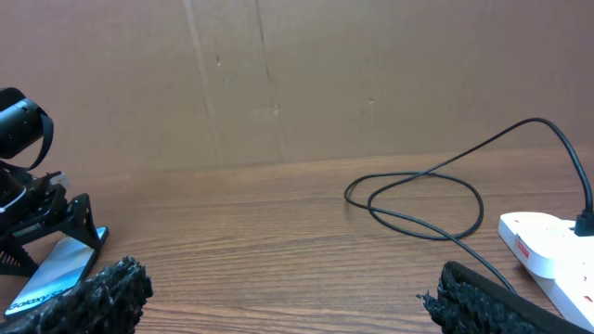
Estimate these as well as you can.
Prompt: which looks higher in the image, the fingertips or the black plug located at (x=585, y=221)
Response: the black plug located at (x=585, y=221)

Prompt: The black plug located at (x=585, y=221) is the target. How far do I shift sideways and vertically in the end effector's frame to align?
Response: right by 26.0 cm, then down by 8.6 cm

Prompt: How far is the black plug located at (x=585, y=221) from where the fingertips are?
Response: ~31.4 cm

